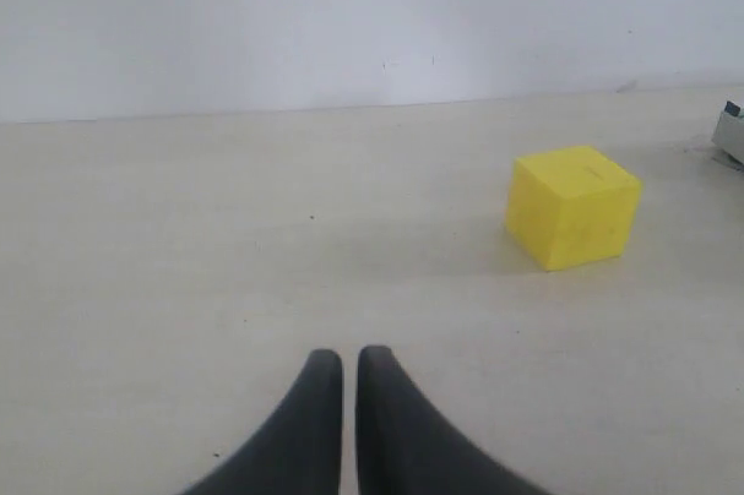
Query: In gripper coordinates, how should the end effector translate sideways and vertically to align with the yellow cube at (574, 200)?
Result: Right: 13.8 centimeters, then down: 2.9 centimeters.
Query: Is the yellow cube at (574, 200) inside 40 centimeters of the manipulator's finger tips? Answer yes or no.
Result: Yes.
